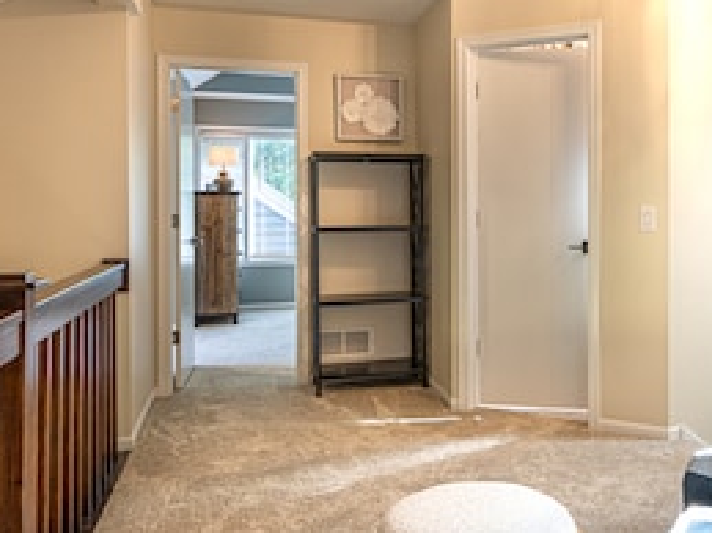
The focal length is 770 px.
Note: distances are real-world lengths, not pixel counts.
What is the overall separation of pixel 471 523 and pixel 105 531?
5.57 feet

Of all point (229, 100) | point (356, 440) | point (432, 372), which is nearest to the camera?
point (356, 440)

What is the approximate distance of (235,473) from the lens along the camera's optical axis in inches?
132

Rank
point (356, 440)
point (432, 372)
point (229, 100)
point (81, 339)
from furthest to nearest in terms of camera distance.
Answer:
1. point (229, 100)
2. point (432, 372)
3. point (356, 440)
4. point (81, 339)

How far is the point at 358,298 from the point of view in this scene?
15.1 feet

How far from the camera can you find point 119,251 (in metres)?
3.78

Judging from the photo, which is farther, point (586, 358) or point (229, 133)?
point (229, 133)

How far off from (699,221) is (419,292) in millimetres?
1853

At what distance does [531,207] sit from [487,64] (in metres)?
0.79

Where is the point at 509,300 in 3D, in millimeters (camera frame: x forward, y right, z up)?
(3992, 827, -180)

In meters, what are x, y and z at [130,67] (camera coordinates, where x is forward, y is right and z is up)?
(3.85, -1.00, 0.94)

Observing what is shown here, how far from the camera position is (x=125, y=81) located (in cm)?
379

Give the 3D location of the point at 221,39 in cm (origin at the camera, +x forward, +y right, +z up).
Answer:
(476, -74, 135)

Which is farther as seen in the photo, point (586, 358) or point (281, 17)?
point (281, 17)

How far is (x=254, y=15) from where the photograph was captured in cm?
476

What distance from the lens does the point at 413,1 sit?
4298 mm

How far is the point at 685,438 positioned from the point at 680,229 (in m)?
0.96

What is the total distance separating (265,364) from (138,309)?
1.65 meters

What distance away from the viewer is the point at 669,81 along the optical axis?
322 cm

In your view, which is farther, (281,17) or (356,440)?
(281,17)

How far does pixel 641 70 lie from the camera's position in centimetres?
331

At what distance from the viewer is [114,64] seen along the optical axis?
3.77 meters

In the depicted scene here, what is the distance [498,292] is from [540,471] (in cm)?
114
